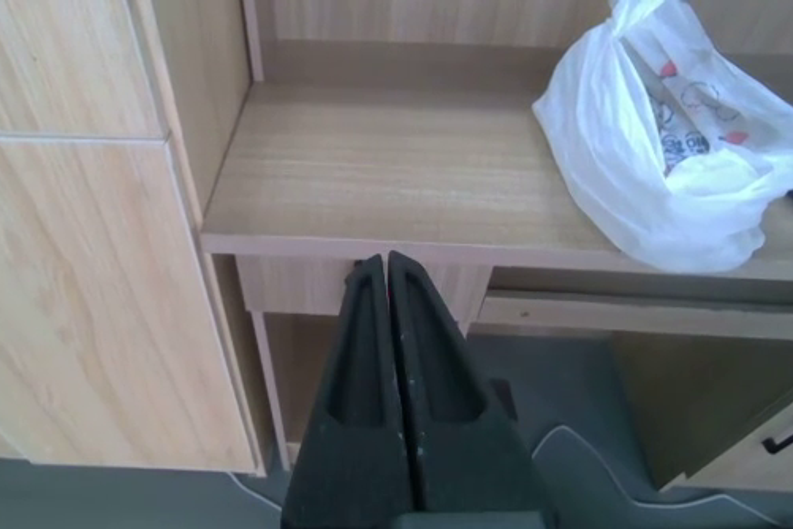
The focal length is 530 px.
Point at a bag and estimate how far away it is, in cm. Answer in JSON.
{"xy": [641, 157], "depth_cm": 46.3}
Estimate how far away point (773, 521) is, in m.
1.01
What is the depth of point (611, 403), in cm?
113.7
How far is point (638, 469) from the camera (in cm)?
105.6
